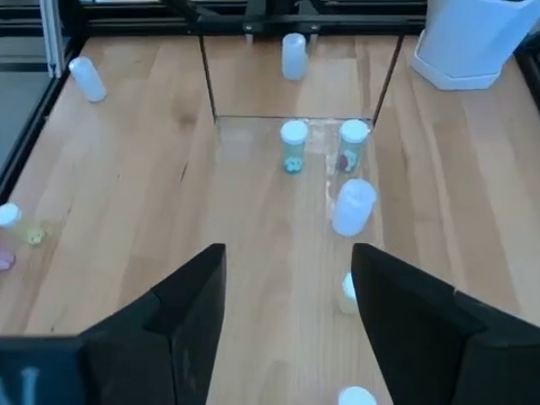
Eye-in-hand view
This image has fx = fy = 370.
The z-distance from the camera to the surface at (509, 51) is 19.3 inches.
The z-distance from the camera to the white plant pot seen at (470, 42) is 18.5 inches.
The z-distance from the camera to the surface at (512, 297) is 15.3 inches.
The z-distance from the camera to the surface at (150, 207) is 17.9 inches.
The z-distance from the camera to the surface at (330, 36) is 24.4 inches.
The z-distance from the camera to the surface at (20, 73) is 73.7 inches.
